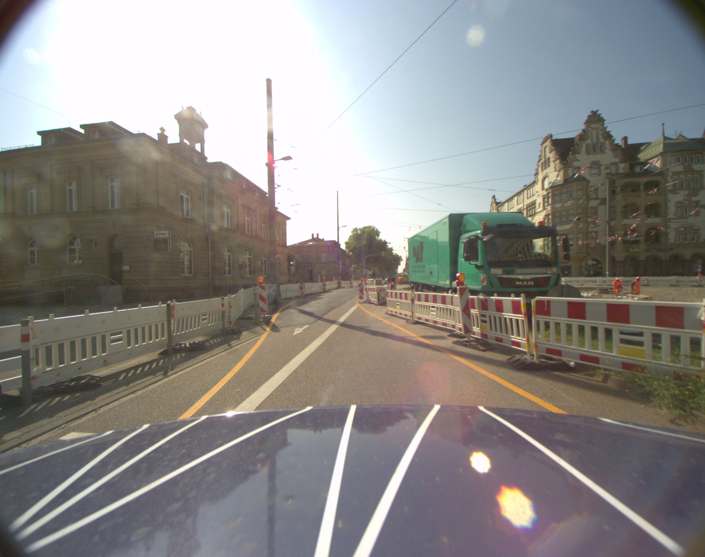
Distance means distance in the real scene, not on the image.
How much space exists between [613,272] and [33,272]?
64.5 metres

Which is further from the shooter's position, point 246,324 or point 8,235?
point 8,235

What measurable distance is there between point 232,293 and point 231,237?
5062mm

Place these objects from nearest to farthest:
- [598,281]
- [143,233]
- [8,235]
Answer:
[143,233] → [8,235] → [598,281]

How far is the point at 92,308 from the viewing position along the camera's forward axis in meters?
13.5

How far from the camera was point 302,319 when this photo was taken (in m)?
10.0

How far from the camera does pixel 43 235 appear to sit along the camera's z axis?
1674cm

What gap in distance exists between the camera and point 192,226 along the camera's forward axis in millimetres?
18956

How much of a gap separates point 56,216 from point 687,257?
6693cm

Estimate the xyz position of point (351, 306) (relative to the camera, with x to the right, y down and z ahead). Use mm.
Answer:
(-128, 1518, 15118)

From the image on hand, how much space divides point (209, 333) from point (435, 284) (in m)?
7.96

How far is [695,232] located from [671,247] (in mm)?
3527

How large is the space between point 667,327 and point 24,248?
98.9 feet

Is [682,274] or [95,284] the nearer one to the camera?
[95,284]

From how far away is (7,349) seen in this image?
2.97 metres

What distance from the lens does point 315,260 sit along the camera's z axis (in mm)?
63811

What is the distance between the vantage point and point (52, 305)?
16.1 meters

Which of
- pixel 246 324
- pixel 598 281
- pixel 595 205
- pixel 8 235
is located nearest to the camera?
pixel 246 324

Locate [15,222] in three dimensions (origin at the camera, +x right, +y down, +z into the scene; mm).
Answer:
(-23432, -4031, 17135)

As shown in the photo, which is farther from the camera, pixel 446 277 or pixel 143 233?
pixel 143 233

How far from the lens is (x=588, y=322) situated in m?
3.37

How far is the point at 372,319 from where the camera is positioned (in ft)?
33.1

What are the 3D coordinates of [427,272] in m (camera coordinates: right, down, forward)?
(3.24, -0.38, 10.93)
